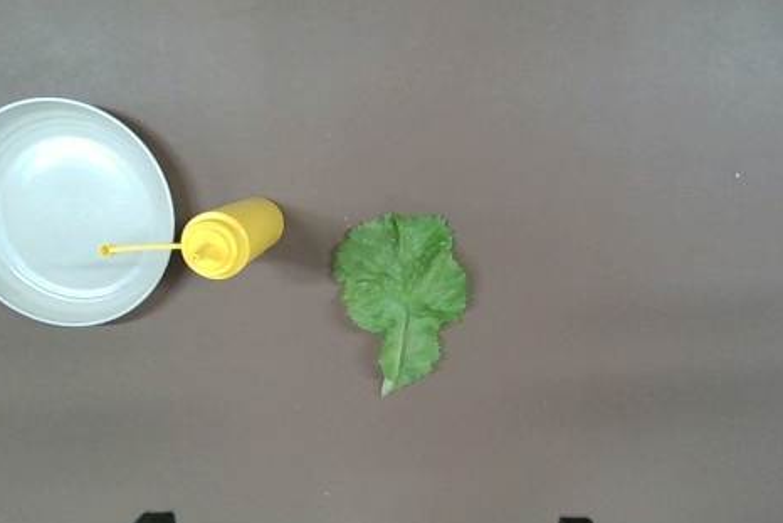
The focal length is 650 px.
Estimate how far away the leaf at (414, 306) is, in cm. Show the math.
Real span ≈ 14.0 cm
Edge pixels: (376, 219), (437, 359)
Span in pixels = √((437 - 376)² + (359 - 219)²) = 153 px
Distance = focal length · real span / span in pixels = 650 · 14.0 / 153 = 59.5 cm
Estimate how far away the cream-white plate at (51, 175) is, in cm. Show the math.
Real span ≈ 19.8 cm
Edge pixels: (60, 100), (60, 325)
Span in pixels = 325 - 100 = 225 px
Distance = focal length · real span / span in pixels = 650 · 19.8 / 225 = 57.2 cm
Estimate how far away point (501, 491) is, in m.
0.646
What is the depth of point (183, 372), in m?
0.619
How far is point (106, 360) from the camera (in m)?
0.616
